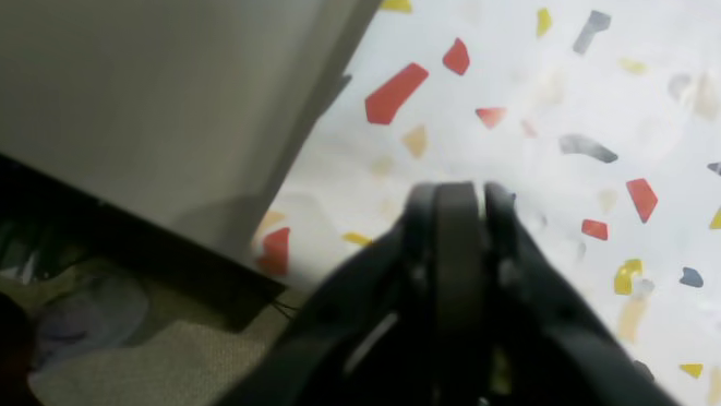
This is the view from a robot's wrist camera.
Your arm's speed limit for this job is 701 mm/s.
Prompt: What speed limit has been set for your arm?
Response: My arm's speed limit is 701 mm/s.

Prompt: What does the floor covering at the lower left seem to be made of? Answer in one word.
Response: Carpet

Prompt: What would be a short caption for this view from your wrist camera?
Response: Dark gripper over a speckled white tabletop

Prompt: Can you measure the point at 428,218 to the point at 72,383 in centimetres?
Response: 103.9 cm

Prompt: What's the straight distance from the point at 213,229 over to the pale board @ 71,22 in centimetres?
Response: 6.8 cm

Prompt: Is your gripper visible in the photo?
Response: Yes, at the bottom.

